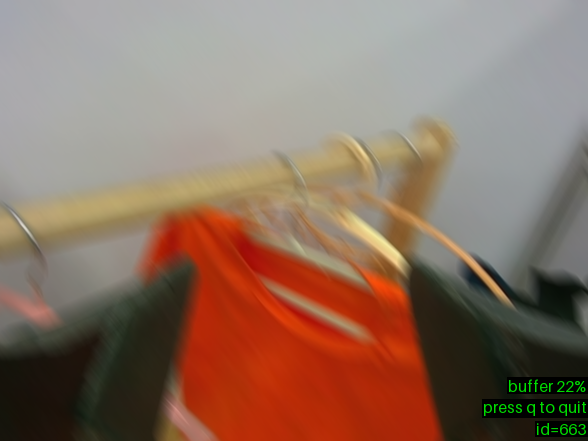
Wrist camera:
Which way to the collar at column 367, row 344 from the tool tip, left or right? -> right
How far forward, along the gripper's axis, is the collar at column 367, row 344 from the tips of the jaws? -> 4.1 cm
